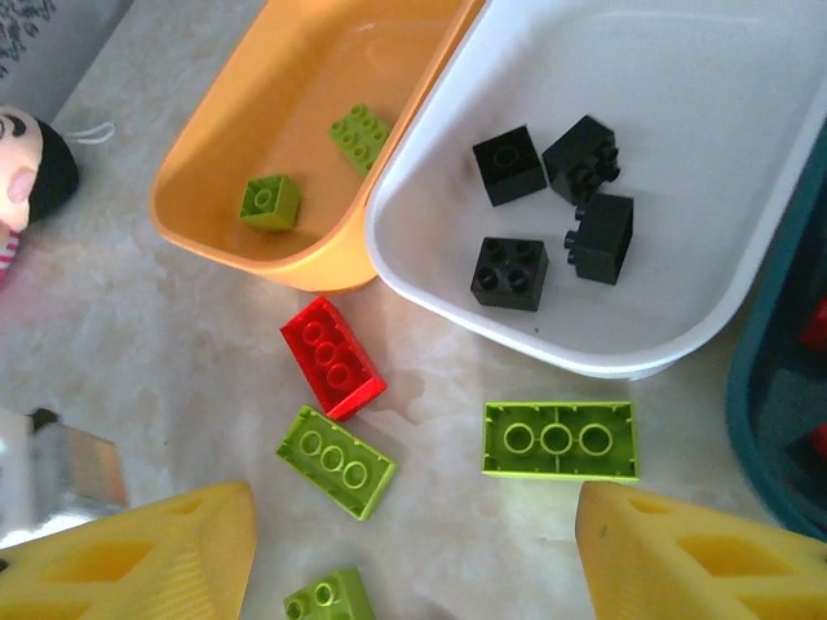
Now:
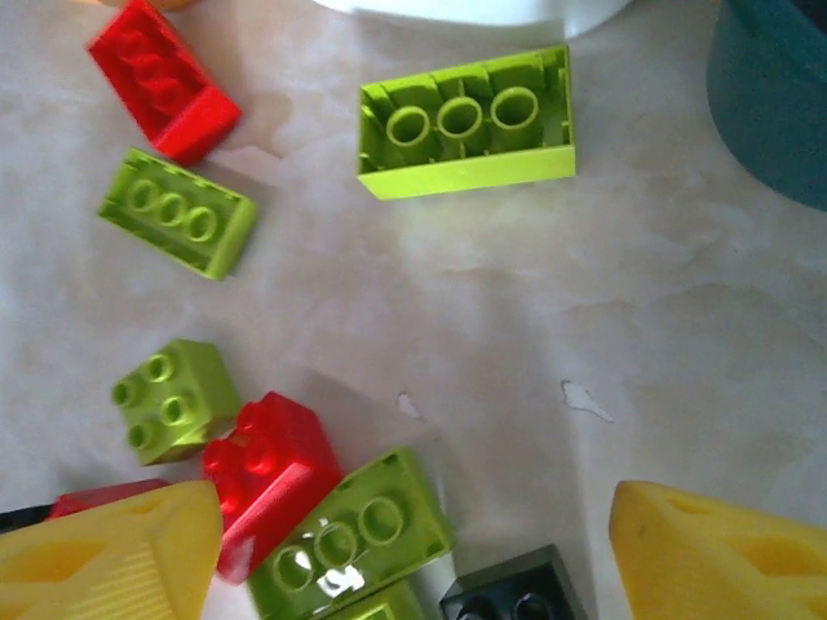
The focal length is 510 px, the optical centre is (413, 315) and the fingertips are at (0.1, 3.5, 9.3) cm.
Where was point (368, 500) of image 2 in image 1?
out of view
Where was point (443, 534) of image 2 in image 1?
out of view
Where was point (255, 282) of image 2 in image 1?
[391, 521]
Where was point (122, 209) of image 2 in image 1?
[292, 449]
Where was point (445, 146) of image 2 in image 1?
[545, 458]
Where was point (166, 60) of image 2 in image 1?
[337, 347]
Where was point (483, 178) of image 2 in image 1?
[572, 482]
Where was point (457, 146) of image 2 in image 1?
[553, 459]
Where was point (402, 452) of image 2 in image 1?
out of view
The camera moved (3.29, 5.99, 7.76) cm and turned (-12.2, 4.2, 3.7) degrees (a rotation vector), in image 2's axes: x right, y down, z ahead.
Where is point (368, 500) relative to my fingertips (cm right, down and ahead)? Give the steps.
Match in image 1: out of view, so can't triangulate
Estimated depth ~ 14.8 cm
Right of the camera = (x - centre x) * depth / focal length = (368 - 413) * 14.8 / 510 = -1.3 cm
Down from the camera = (y - centre y) * depth / focal length = (500 - 315) * 14.8 / 510 = 5.4 cm
From the fingertips = (right, down, depth) - fingertips = (-1.3, 5.4, 14.8) - (0.1, 3.5, 9.3) = (-1.4, 1.9, 5.5) cm
Would the fingertips close on that exact spot? no
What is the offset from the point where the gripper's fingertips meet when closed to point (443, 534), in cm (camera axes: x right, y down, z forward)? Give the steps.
Match in image 1: out of view, so can't triangulate
Estimated depth ~ 13.8 cm
Right of the camera = (x - centre x) * depth / focal length = (443 - 413) * 13.8 / 510 = 0.8 cm
Down from the camera = (y - centre y) * depth / focal length = (534 - 315) * 13.8 / 510 = 5.9 cm
From the fingertips = (right, down, depth) - fingertips = (0.8, 5.9, 13.8) - (0.1, 3.5, 9.3) = (0.7, 2.4, 4.5) cm
Would the fingertips close on that exact spot? no
